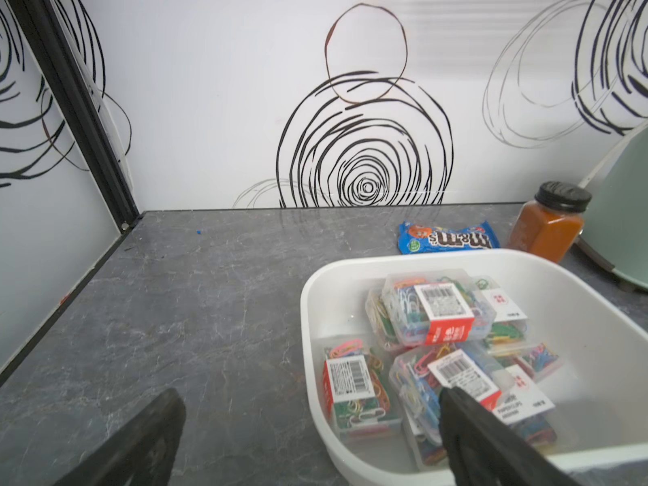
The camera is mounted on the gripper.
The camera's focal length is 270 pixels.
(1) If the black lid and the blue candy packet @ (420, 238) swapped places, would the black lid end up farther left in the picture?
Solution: yes
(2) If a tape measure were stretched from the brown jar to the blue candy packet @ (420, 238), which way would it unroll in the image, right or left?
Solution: left
